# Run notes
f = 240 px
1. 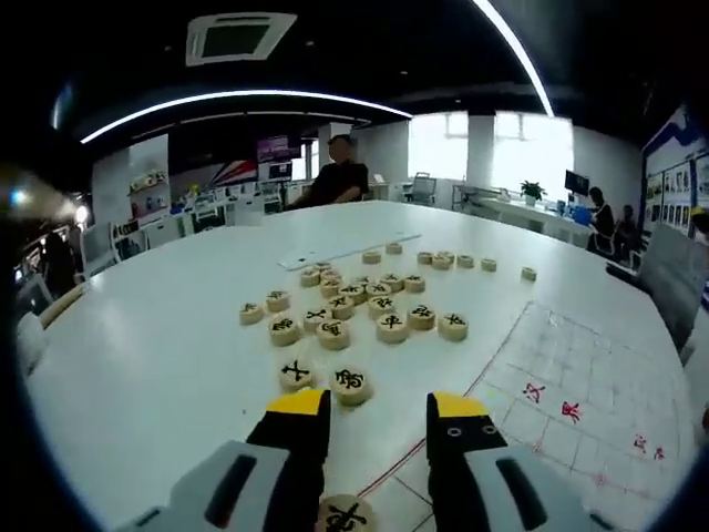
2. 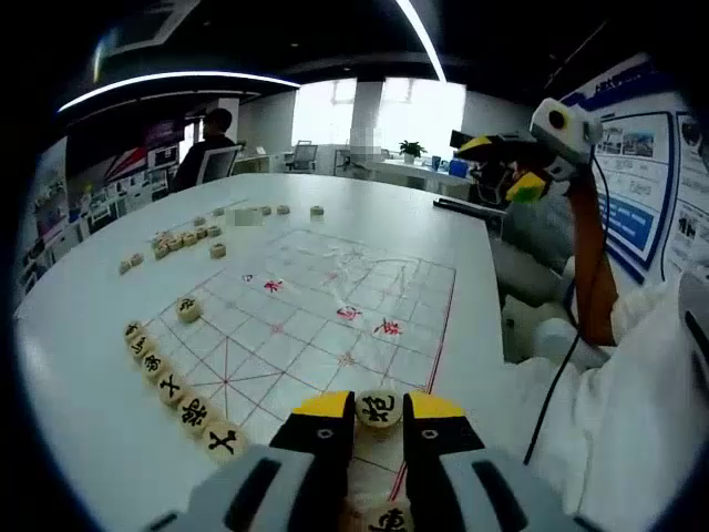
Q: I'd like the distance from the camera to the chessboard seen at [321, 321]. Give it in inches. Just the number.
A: 7.4
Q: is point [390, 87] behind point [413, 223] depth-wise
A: Yes
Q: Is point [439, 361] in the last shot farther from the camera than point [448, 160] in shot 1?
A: No
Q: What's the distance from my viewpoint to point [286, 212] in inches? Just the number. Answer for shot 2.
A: 16.5
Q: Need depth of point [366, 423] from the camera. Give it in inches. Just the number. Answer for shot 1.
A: 4.7
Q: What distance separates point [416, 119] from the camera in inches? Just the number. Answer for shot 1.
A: 181.8
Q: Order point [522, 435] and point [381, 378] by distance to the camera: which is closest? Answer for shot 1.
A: point [522, 435]
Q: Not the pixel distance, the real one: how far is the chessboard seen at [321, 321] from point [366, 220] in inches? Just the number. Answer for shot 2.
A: 10.9
